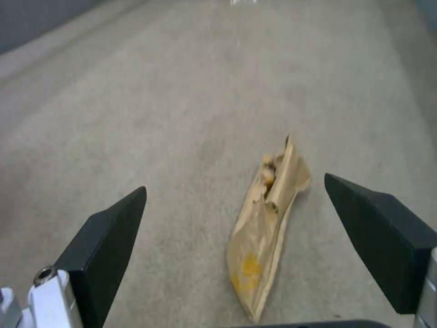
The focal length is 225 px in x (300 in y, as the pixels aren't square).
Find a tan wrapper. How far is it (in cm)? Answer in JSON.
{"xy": [266, 227], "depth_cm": 25.1}
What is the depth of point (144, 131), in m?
0.445
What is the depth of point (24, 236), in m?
0.309
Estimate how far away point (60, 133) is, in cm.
44.3
